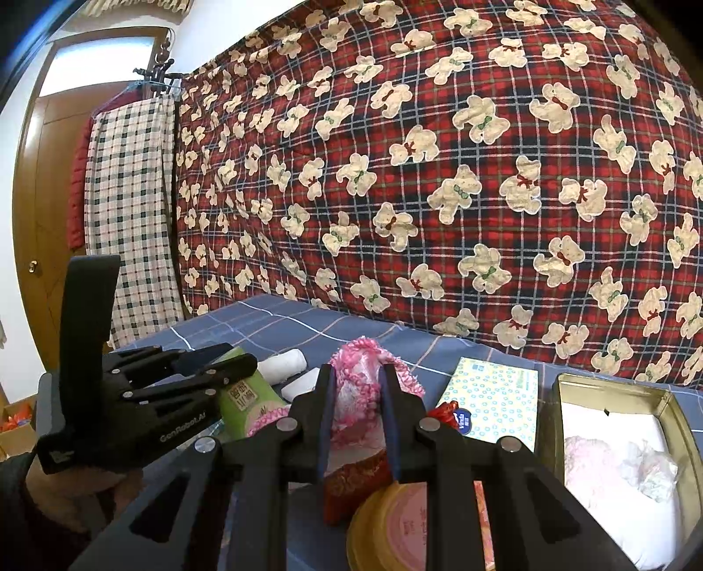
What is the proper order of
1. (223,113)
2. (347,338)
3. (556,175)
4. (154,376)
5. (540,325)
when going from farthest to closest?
(223,113) → (347,338) → (540,325) → (556,175) → (154,376)

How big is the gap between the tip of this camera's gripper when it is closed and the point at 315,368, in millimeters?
178

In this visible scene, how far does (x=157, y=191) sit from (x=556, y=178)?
3.612 ft

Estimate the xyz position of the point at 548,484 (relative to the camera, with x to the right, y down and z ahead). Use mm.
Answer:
(52, 49, 45)

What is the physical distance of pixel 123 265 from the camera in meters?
0.712

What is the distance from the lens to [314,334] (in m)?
0.444

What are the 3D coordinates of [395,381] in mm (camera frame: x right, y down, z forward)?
(17, 32, 107)

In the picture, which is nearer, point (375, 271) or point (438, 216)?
point (438, 216)

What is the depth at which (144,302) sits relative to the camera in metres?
0.790

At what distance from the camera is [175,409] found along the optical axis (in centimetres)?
11.4

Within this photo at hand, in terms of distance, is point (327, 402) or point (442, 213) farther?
point (442, 213)

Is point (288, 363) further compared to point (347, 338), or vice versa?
point (347, 338)

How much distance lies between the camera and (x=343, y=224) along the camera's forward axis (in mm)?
439

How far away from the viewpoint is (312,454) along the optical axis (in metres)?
0.070

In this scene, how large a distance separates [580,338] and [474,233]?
0.745 ft

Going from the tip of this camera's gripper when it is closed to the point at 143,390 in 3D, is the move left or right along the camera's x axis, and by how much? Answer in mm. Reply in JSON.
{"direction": "left", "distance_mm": 123}

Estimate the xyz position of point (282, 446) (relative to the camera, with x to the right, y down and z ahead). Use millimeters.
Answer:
(-22, 43, 70)

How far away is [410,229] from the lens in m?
0.378

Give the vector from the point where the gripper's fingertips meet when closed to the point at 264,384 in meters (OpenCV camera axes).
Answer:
(-0.074, 0.030, 0.073)

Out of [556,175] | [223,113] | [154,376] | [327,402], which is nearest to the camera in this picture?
[327,402]

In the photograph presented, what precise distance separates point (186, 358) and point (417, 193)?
1.113 ft

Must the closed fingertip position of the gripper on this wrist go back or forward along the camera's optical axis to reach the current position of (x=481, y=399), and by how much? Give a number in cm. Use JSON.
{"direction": "forward", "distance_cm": 7.3}

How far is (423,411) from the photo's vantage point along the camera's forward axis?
8.7cm

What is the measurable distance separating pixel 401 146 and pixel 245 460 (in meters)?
0.395

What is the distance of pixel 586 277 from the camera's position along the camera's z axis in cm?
26.1

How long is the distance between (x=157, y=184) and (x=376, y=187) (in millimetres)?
853
